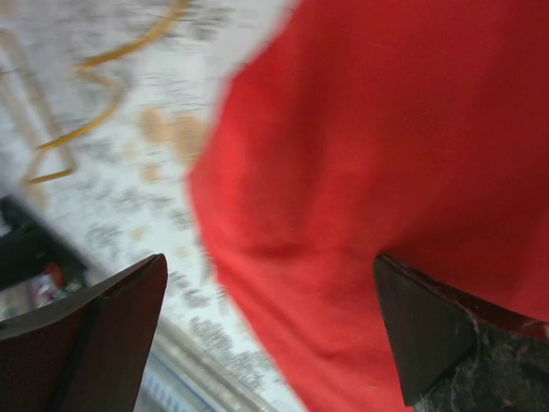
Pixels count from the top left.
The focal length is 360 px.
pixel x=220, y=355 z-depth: 30 centimetres
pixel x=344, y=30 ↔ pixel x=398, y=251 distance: 10 centimetres
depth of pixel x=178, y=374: 35 centimetres
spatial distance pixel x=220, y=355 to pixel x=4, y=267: 29 centimetres
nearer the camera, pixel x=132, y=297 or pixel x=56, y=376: Pixel x=56, y=376
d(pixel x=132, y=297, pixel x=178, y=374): 28 centimetres
